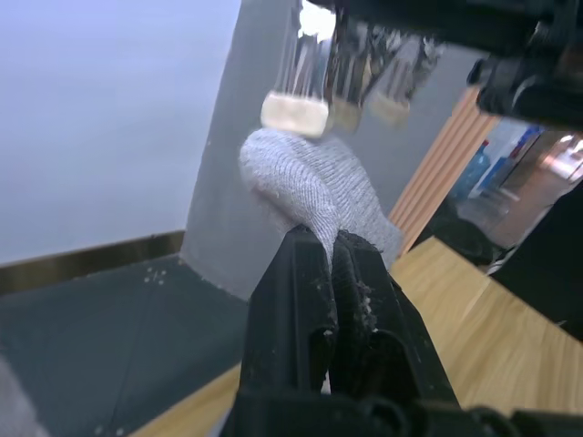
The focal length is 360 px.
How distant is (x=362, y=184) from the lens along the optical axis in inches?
4.79

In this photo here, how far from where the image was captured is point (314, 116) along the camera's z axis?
11.6cm

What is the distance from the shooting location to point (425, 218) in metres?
0.458

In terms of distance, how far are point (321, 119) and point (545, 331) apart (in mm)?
422

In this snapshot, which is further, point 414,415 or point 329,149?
point 329,149

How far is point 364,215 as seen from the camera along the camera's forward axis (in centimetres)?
11.9

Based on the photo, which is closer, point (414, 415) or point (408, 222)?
point (414, 415)

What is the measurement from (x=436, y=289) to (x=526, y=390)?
0.424 feet

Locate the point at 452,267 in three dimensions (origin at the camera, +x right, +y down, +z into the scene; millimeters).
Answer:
(207, 63, 460)

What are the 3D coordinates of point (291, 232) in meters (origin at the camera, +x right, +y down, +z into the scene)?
(0.000, 0.003, 0.083)

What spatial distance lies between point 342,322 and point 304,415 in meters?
0.022

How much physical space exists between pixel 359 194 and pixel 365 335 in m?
0.063

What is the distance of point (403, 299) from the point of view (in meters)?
0.072

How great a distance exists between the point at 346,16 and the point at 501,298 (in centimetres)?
43.0

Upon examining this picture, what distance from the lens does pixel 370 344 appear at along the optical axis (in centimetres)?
6.3

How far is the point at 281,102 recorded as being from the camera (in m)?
0.116

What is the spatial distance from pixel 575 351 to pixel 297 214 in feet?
1.439

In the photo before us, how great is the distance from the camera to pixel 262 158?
0.330 ft

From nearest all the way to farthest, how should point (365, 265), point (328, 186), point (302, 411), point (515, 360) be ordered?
point (302, 411), point (365, 265), point (328, 186), point (515, 360)

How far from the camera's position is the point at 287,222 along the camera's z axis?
0.319ft

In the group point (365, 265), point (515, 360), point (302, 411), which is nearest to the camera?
point (302, 411)

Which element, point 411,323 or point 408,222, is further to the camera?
point 408,222

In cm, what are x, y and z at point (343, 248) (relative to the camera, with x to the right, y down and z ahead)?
(1.2, 0.7, 8.1)
